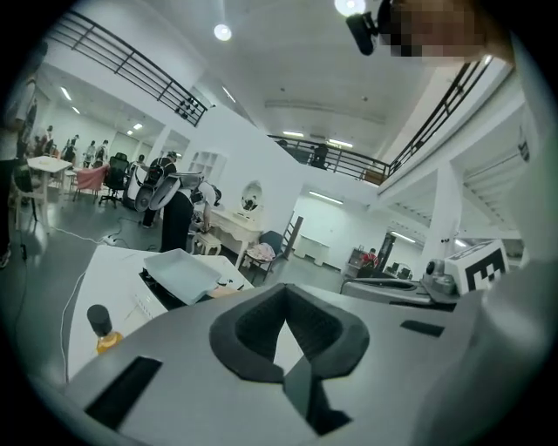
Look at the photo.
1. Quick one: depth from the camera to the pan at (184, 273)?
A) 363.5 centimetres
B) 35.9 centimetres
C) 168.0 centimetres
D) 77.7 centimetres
B
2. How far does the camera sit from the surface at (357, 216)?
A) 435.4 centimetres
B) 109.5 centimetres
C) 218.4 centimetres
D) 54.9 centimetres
A
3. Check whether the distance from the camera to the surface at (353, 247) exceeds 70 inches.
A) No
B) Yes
B
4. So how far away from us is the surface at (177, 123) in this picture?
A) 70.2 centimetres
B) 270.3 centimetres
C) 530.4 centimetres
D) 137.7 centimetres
B
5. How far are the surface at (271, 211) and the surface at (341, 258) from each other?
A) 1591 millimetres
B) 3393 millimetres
B
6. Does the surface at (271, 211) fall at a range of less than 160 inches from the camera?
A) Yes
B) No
A
